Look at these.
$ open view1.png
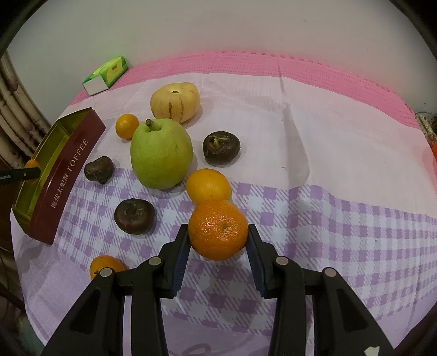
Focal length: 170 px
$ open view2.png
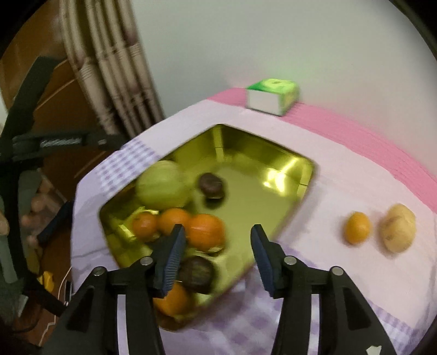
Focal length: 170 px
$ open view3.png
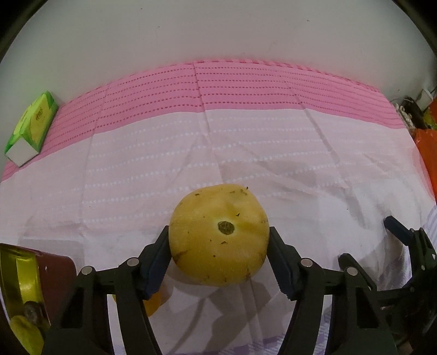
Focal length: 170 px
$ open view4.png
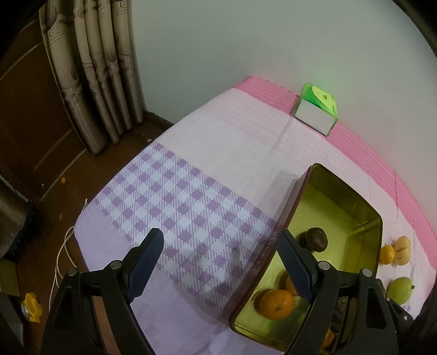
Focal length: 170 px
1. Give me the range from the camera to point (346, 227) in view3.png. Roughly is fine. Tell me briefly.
Roughly 133 mm from the viewpoint.
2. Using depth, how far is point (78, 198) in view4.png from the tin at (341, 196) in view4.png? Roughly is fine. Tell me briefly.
Somewhere around 1089 mm.
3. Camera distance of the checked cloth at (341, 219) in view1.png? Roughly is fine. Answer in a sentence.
The camera is 132 mm from the checked cloth at (341, 219) in view1.png.
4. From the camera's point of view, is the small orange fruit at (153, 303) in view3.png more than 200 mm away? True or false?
false
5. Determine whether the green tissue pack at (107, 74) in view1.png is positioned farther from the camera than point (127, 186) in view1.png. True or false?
true
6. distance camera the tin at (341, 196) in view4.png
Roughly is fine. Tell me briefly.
Roughly 218 mm.
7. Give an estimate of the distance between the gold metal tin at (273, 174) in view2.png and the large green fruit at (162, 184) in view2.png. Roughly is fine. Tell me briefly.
Roughly 155 mm in a straight line.
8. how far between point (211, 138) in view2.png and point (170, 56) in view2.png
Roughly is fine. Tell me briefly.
Best guess: 700 mm.
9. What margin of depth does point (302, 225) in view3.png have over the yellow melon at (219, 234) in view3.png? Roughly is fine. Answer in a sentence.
The gap is 50 mm.
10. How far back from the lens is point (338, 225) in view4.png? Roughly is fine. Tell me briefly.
218 mm from the camera.
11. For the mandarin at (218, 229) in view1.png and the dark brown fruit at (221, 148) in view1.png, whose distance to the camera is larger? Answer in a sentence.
It's the dark brown fruit.
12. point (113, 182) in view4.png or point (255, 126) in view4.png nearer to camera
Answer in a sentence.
Point (113, 182) in view4.png is the nearer one.
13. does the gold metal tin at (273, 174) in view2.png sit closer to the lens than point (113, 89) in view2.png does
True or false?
true
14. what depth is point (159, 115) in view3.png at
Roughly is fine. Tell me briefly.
183 mm.
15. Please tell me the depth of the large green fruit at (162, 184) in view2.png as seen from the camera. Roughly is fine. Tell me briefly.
176 mm from the camera.
